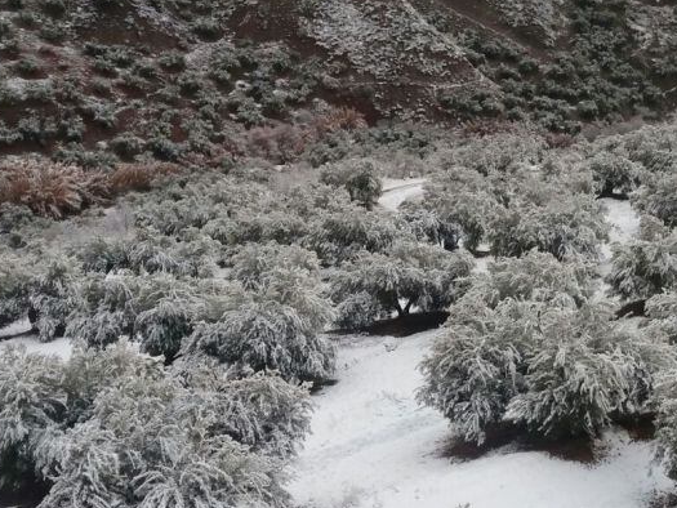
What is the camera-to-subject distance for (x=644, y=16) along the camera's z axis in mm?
48313

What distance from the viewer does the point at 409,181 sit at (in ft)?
109

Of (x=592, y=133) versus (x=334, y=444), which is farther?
(x=592, y=133)

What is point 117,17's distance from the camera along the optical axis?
43803 millimetres

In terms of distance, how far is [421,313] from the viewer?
62.2 feet

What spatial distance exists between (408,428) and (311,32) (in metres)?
36.1

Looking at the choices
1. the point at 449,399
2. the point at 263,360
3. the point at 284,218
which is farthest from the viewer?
the point at 284,218

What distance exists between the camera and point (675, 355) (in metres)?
11.6

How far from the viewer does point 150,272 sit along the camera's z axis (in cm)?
2201

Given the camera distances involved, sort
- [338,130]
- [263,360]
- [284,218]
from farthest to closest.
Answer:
[338,130], [284,218], [263,360]

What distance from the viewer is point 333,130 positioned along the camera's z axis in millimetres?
40913

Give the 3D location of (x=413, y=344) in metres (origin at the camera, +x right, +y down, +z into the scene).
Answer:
(1.77, 2.12, 17.03)

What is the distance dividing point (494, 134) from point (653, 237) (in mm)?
24825

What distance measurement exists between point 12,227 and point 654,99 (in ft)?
119

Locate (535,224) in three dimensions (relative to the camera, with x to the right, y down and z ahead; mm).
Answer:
(5315, -781, 19360)

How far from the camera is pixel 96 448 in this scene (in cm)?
983

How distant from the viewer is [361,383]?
1558cm

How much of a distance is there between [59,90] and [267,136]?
10.2m

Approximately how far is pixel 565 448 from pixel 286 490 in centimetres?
446

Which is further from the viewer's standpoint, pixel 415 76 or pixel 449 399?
pixel 415 76

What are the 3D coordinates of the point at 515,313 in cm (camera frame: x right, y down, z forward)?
(314, 106, 1277)

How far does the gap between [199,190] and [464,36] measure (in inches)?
900
